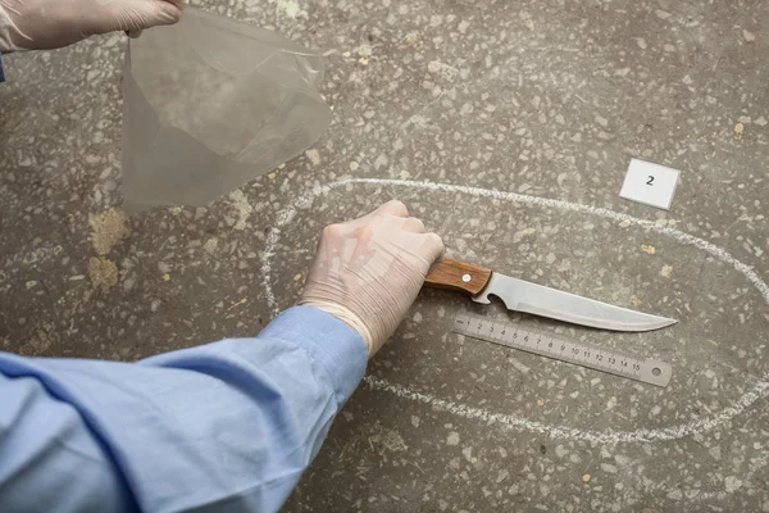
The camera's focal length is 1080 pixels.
Give your best guess for how wide the metal ruler is. A rough figure will do. -> Around 0.02 m.
Does the white evidence marker stretch wider than 0.062 m? -> No.
Distance of the knife seen at [540, 299] relative to the shirt cuff seen at [323, 344]? A rough figure will do. -> Around 0.22 m.
